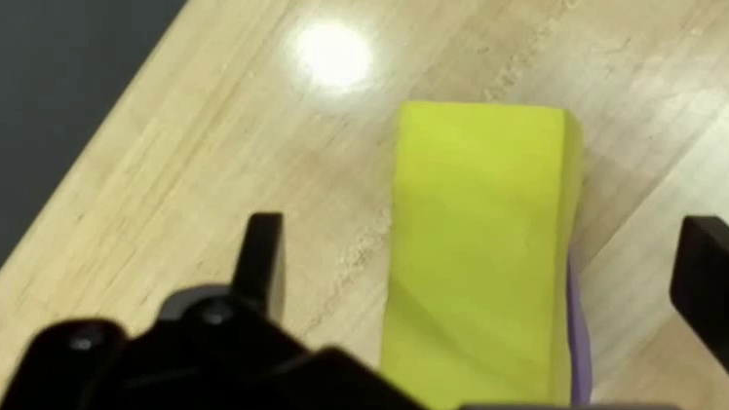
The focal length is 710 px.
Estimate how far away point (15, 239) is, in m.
1.70
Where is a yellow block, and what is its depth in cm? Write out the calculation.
Pixel: (486, 179)
Opposite edges: (392, 254), (565, 263)
Span in pixels = √((565 - 392)² + (263 - 254)²) = 173 px
Real span ≈ 3.8 cm
Distance = focal length × real span / span in pixels = 710 × 3.8 / 173 = 15.6 cm
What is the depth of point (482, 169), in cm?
15.8
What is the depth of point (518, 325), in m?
0.15
